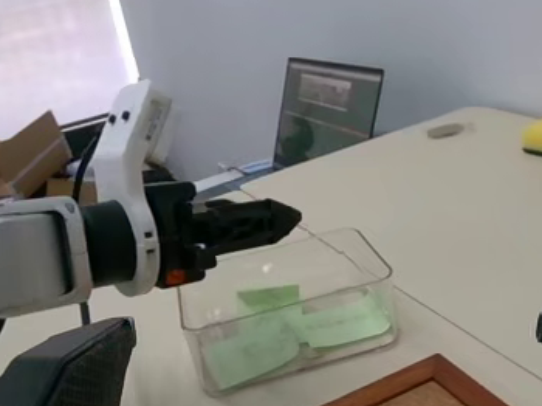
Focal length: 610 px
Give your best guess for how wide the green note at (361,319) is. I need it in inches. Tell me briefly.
Just about 1.1 inches.

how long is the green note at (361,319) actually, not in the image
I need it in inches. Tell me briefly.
I'd say 2.5 inches.

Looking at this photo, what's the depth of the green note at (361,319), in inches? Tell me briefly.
The green note at (361,319) sits about 17.8 inches away.

